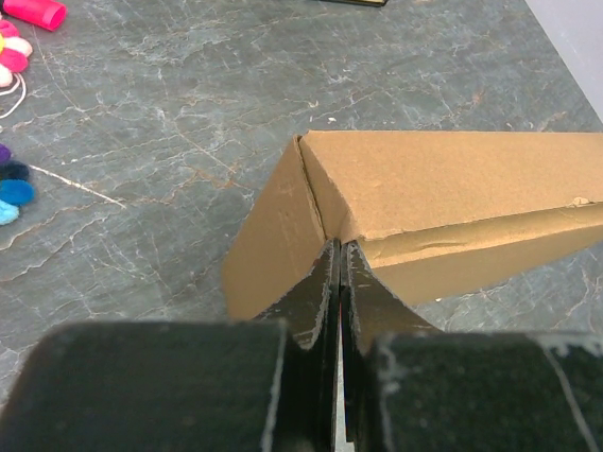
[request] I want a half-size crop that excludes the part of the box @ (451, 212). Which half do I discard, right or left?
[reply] right
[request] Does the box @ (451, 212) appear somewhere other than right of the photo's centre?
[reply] no
